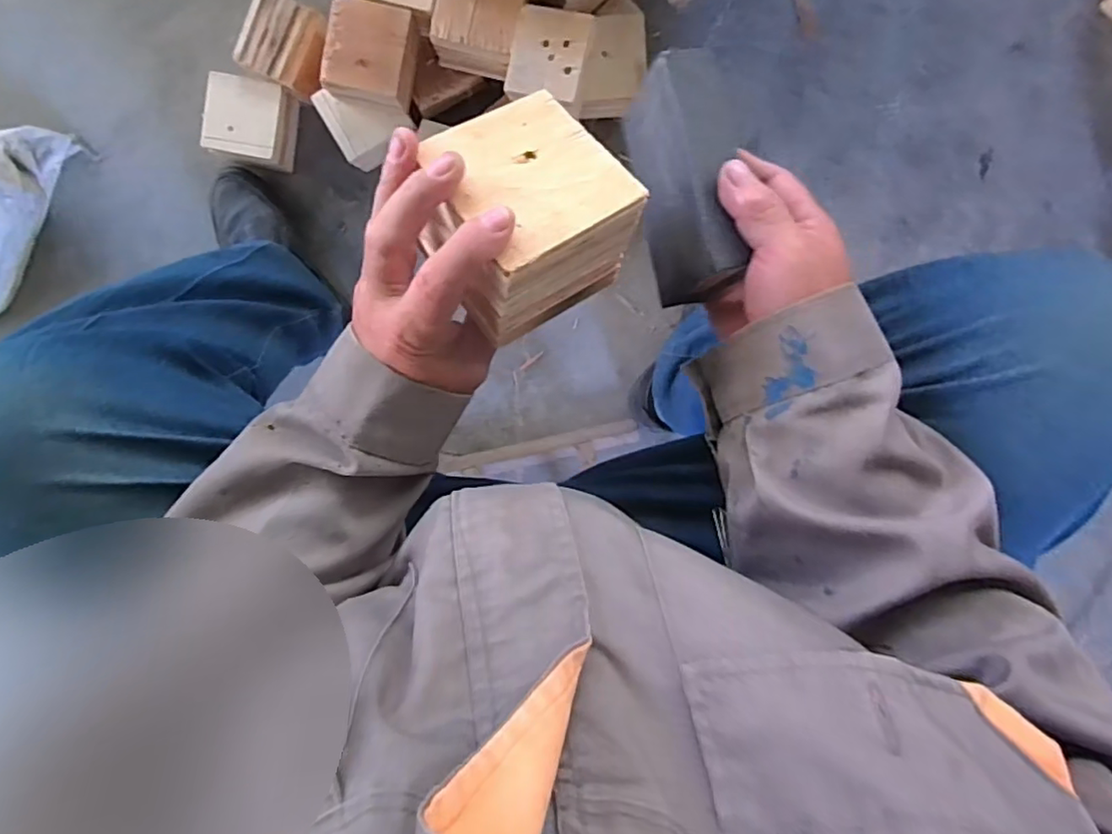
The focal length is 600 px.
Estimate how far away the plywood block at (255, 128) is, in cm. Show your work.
Edge pixels: (202, 115), (298, 128)
Physical size ≈ 12.5 cm
Size in pixels = √((298 - 202)² + (128 - 115)²) = 97 px
Depth = focal length × physical size / size in pixels = 600 × 12.5 / 97 = 77.3 cm
